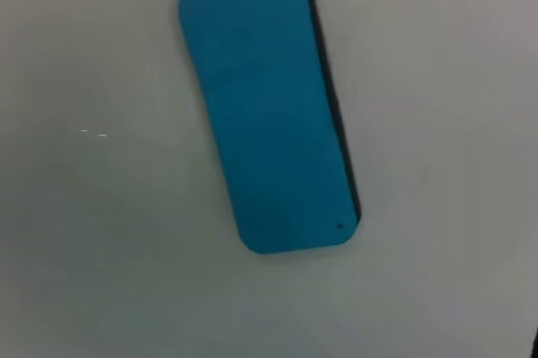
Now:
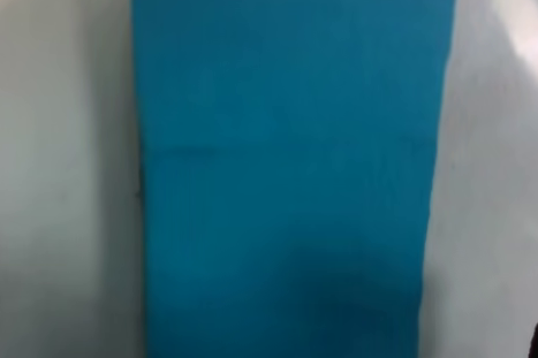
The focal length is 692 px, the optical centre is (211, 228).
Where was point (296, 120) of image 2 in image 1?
[246, 47]
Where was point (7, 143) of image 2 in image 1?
[151, 81]
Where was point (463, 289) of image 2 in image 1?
[362, 112]
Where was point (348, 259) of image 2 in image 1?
[282, 103]
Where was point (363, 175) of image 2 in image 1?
[278, 65]
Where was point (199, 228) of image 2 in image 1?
[220, 100]
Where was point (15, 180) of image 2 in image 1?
[156, 96]
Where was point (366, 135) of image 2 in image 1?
[275, 47]
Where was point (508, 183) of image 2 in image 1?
[368, 56]
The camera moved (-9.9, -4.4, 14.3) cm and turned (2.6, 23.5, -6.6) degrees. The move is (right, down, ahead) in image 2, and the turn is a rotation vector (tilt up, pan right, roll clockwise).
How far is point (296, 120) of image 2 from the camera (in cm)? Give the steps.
Same point in image 1: (246, 47)
Lens distortion: small
Without the rotation = (246, 47) rotated by (-2.6, -23.5, 6.6) degrees = (-27, 59)
Disparity in x = -27 − 296 = -323 px
Pixels from centre = -27 − 211 = -238 px
Depth = (focal length × move right − pixels from centre × move ahead) ÷ disparity = (692 × (-9.9) − (-238) × 14.3) ÷ (-323) = (-6850.8 − (-3403.4)) ÷ (-323) = -3447.4 ÷ (-323) = 10.7 cm
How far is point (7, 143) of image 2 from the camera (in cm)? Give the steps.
Same point in image 1: (151, 81)
Lens distortion: small
Without the rotation = (151, 81) rotated by (-2.6, -23.5, 6.6) degrees = (-142, 73)
Disparity in x = -142 − 7 = -149 px
Pixels from centre = -142 − 211 = -353 px
Depth = (focal length × move right − pixels from centre × move ahead) ÷ disparity = (692 × (-9.9) − (-353) × 14.3) ÷ (-149) = (-6850.8 − (-5047.9)) ÷ (-149) = -1802.9 ÷ (-149) = 12.1 cm
